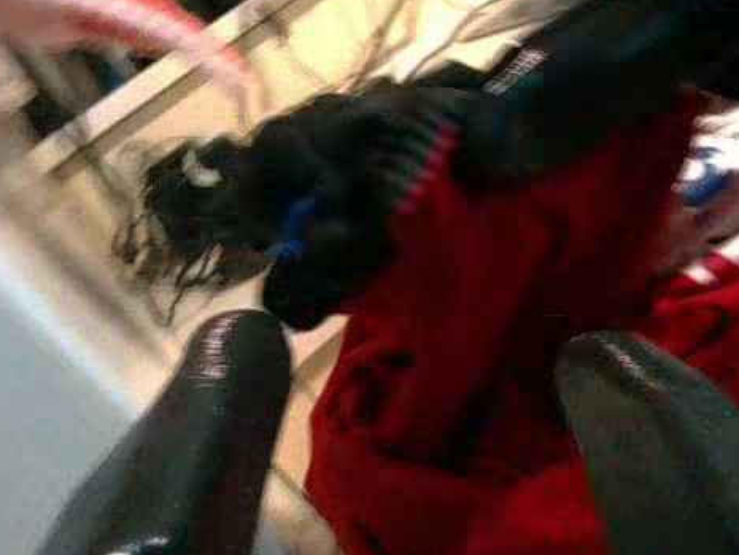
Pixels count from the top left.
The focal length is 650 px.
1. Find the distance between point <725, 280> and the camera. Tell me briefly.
Around 11.6 inches.
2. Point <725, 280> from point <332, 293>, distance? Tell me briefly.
Roughly 8.3 inches.
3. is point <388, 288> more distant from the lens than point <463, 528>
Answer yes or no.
No
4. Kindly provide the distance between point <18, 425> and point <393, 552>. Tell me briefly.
6.0 inches or so.
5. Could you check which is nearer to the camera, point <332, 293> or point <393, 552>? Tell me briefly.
Looks like point <332, 293>.
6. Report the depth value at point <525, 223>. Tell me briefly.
6.5 inches, roughly.
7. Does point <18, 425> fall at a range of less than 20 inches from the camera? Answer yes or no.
Yes
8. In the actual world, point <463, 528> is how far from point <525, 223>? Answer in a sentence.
I'd say 4.1 inches.
